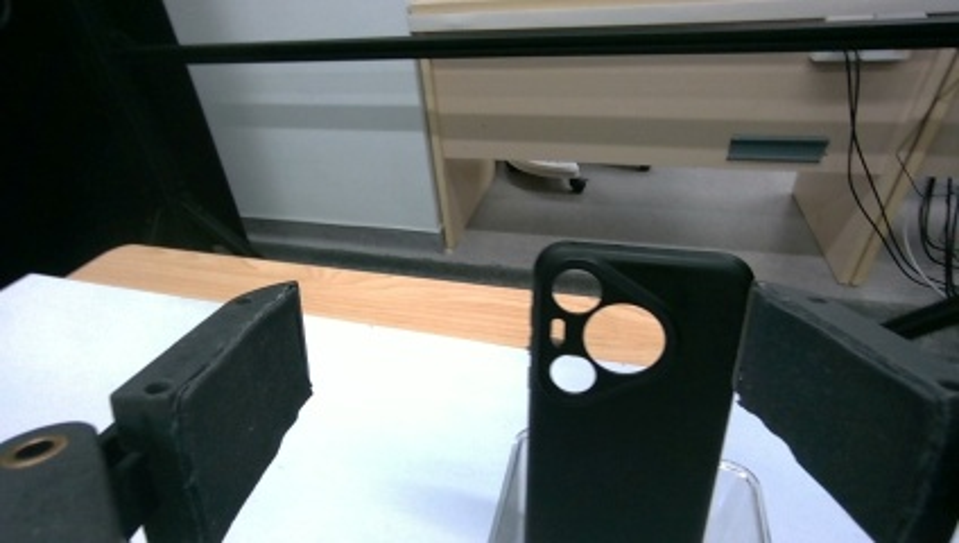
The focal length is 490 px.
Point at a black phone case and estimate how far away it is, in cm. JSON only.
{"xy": [625, 435], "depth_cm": 19.4}
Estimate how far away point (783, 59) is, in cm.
108.5
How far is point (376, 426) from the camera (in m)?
0.322
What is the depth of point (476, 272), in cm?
154.8
